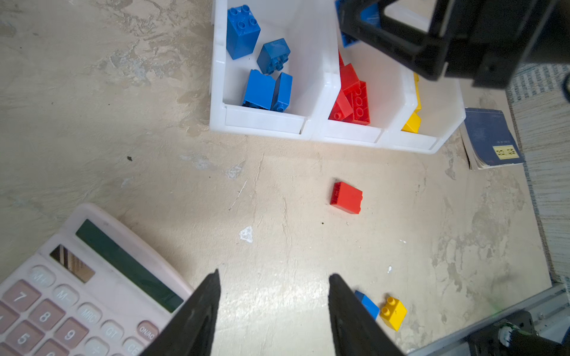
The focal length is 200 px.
If the yellow brick at 392,313 tows the calculator at 93,295 behind it, which way is the pair heading in the image, left or right?
A: left
B: right
=> B: right
Sorting objects by depth in ascending order, with depth measured from the camera, which comes first, the yellow brick at 392,313 or the calculator at 93,295?
A: the calculator
B: the yellow brick
=> A: the calculator
If the camera image were flipped horizontally, on which side of the yellow brick at 392,313 would the calculator at 93,295 appear, right or left?
A: left
B: right
=> B: right
If depth is the z coordinate along the optical axis, pointing away from the lens, is the depth of the red lego at 347,195 higher than that of the calculator at 93,295?
A: yes
B: no
=> A: yes
